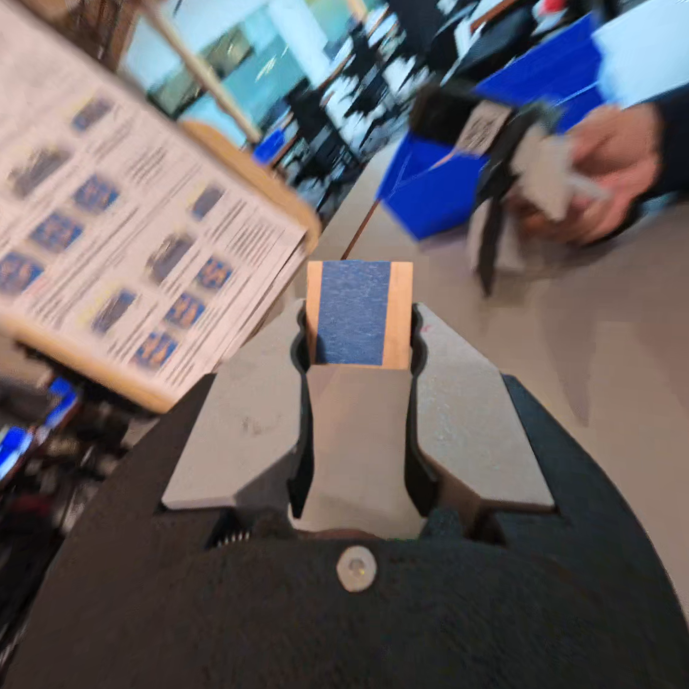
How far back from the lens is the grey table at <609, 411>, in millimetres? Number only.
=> 235
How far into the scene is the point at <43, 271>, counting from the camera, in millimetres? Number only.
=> 364
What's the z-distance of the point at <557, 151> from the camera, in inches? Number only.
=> 7.5
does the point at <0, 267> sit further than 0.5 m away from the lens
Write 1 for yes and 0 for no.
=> 0
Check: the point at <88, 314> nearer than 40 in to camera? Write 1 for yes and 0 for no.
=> 1
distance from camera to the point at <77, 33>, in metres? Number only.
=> 4.918
